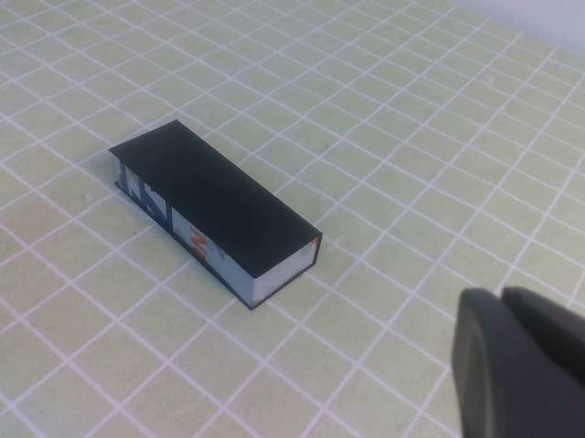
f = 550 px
Which is at a greater distance from the camera, the point at (134, 19) or the point at (452, 224)?
=> The point at (134, 19).
What's the distance from my viewpoint to the point at (421, 181)?
=> About 0.517m.
what is distance of the point at (243, 203) to the camera
=> About 0.414m.
What is the Euclidean distance between the point at (421, 181) and the point at (57, 177)?
=> About 0.326m.
Could you work out the distance between the point at (576, 307) and the point at (134, 19)?
=> About 0.577m.
